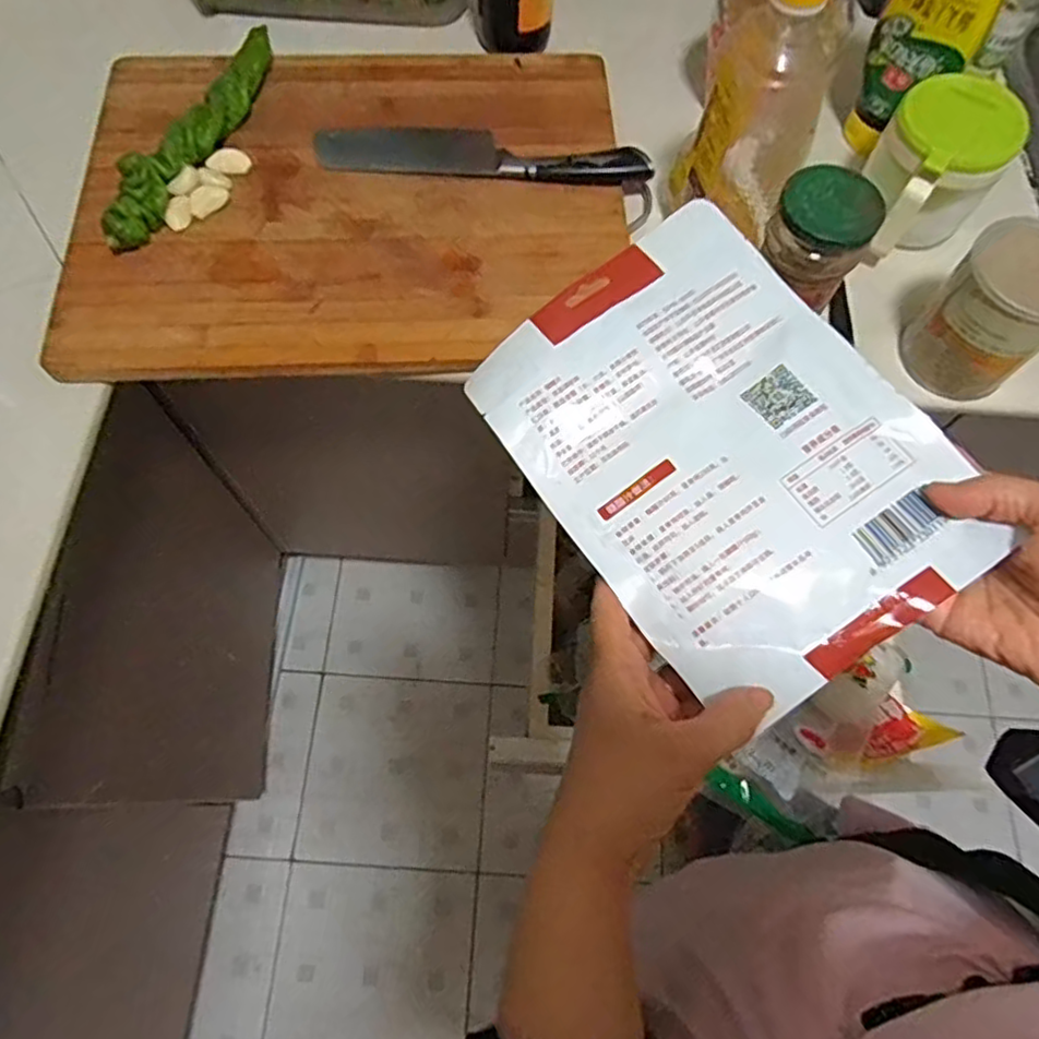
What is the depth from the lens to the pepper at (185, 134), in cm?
59.5
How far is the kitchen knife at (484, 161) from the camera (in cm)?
60.2
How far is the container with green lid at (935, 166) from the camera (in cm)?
57.2
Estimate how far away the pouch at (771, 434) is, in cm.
36.2
